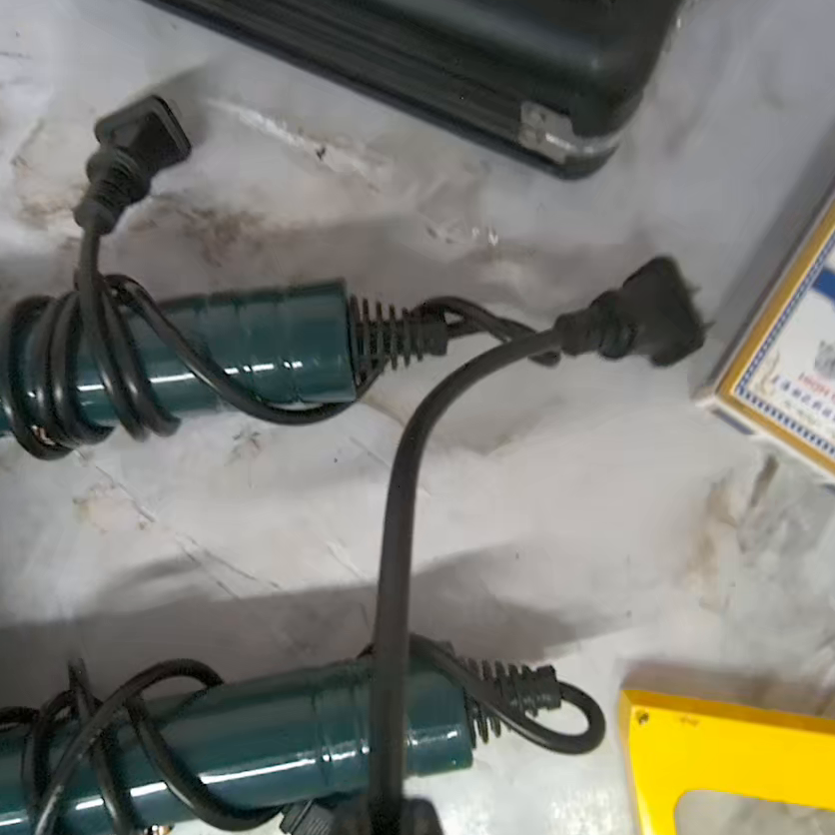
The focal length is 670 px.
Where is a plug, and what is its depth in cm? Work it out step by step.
Location: (143, 140)
Edge pixels: (95, 134), (149, 191)
Size in pixels = √((149 − 95)² + (191 − 134)²) = 79 px
True size ≈ 2.5 cm
Depth = focal length × true size / size in pixels = 670 × 2.5 / 79 = 21.2 cm
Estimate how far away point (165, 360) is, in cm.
18.2
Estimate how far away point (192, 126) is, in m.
0.223
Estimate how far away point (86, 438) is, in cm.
19.5
